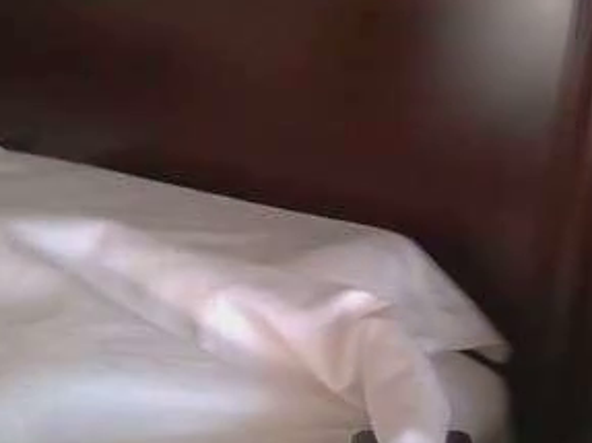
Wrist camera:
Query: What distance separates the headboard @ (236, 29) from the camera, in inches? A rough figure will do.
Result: 40
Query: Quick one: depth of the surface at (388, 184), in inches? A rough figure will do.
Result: 36
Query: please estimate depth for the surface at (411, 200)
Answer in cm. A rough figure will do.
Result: 91
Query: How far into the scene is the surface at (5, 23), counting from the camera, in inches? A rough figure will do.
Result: 50
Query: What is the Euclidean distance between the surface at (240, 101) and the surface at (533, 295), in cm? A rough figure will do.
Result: 44
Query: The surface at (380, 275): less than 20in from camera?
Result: Nope
